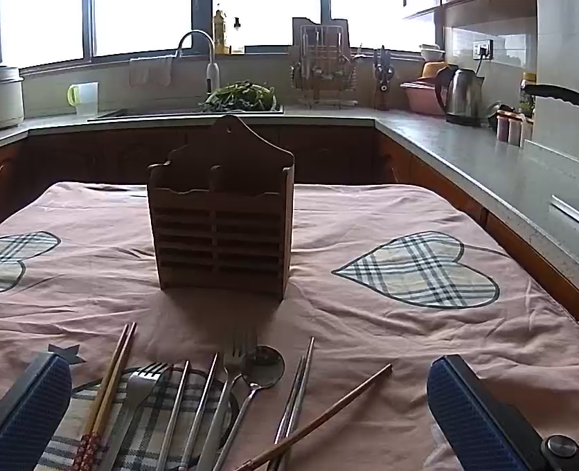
Q: By how much does the camera's distance to the spot at (74, 40) exceed its distance to the spot at (511, 74) in cm? Answer in JSON.
A: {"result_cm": 64}
Q: Distance of the spot at (183, 172) from the lens in cm? Answer in JSON.
A: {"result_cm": 47}
Q: Figure out whether the spot at (181, 303) or the spot at (118, 26) is nearer the camera. Answer in JSON.
A: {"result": "spot at (181, 303)"}
Q: what's the real distance the spot at (183, 172) to the spot at (118, 26)
Report lengths in cm. Answer in JSON.
A: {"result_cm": 212}
Q: What's the depth of the spot at (46, 65) in this frame in cm? Answer in JSON.
A: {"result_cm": 207}
Q: Checking: how far is the spot at (46, 65) from the spot at (511, 74) in cm? Answer in JSON.
A: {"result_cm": 241}
Q: Can you measure the spot at (74, 40) to the spot at (224, 45) in cm? Answer in JSON.
A: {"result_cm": 95}
